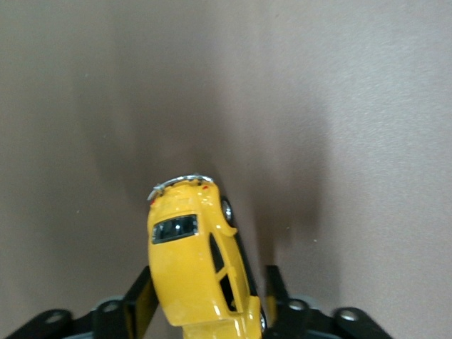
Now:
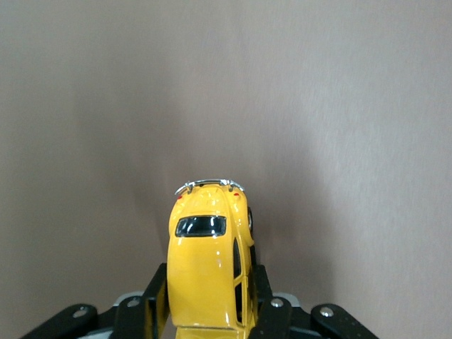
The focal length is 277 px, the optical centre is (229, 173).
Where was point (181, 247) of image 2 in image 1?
moved
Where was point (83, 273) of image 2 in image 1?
out of view
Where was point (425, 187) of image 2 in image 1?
out of view
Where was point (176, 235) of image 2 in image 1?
moved
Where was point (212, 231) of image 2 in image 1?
moved
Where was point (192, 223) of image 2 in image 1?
moved
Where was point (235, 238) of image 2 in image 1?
moved
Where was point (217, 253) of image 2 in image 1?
moved
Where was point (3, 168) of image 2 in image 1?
out of view
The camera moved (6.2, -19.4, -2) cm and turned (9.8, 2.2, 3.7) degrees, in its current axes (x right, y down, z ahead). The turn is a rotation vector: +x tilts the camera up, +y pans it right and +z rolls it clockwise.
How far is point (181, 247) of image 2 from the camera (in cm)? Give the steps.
In image 1: it moved, so can't triangulate
Depth ≈ 12.3 cm
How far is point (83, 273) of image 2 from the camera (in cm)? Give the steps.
In image 1: out of view, so can't triangulate
Depth ≈ 18.3 cm
